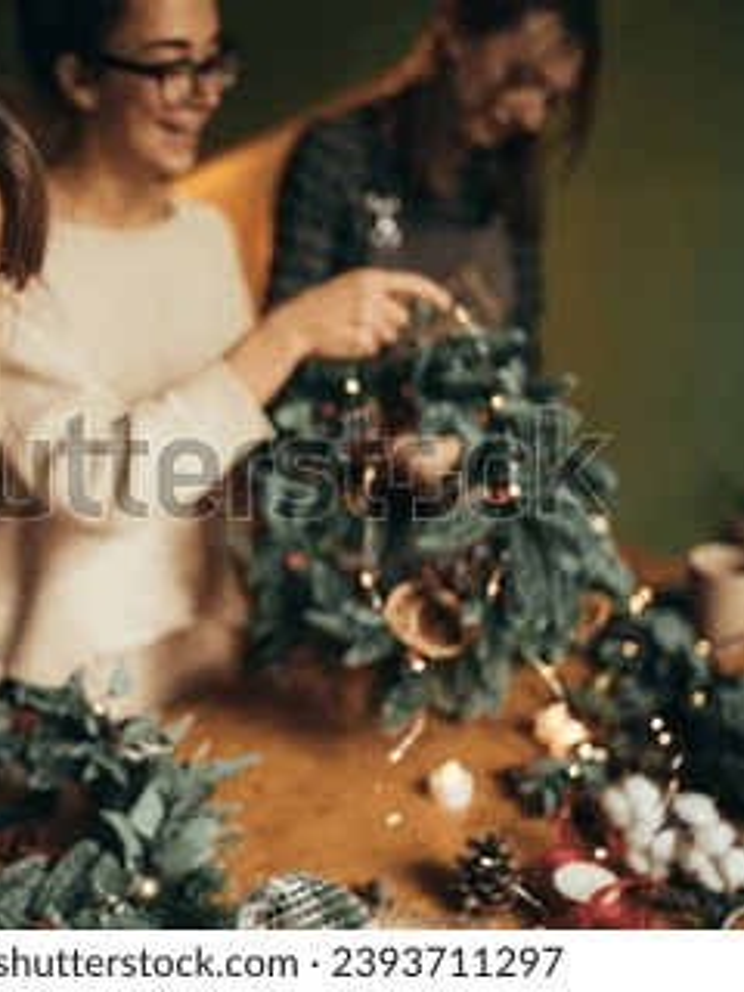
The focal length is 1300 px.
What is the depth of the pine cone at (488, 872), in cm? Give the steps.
Edge pixels: (489, 831), (489, 912)
Actual size ≈ 6.7 cm
Size in the image = 912 - 831 = 81 px
Distance = focal length × actual size / size in the image = 1300 × 6.7 / 81 = 107.5 cm
